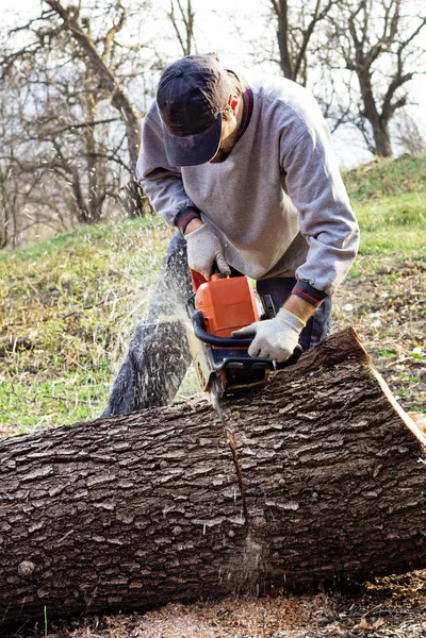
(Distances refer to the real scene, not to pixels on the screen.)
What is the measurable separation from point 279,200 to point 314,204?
35 centimetres

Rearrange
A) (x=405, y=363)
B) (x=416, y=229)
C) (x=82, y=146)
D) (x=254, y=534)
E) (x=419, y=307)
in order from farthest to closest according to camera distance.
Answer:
(x=82, y=146), (x=416, y=229), (x=419, y=307), (x=405, y=363), (x=254, y=534)

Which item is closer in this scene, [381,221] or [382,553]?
[382,553]

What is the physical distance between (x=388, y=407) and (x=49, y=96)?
12.4 metres

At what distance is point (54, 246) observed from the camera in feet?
32.2

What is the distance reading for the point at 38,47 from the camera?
12227 millimetres

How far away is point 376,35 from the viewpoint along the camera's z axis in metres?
16.8

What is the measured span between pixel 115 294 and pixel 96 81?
8.12 metres

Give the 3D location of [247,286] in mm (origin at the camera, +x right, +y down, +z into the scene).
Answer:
(123, -116, 2256)

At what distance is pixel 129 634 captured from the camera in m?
2.12

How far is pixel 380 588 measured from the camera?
2.23 metres

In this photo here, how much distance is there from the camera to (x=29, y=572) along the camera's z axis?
84.6 inches

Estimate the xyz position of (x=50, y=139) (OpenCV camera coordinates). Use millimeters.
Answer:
(-3405, -3762, 13258)

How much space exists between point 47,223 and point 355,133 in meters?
10.6

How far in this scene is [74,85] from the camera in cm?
1311

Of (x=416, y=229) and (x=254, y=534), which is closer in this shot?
(x=254, y=534)

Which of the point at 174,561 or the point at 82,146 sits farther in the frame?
the point at 82,146

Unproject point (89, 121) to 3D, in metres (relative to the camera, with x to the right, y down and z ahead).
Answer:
(-2.56, -4.11, 13.16)

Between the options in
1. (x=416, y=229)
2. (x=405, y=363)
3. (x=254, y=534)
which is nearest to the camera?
(x=254, y=534)

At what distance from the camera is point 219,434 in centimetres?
229

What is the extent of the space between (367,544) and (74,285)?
5.52 metres

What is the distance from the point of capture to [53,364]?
18.3 ft

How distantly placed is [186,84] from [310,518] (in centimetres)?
151
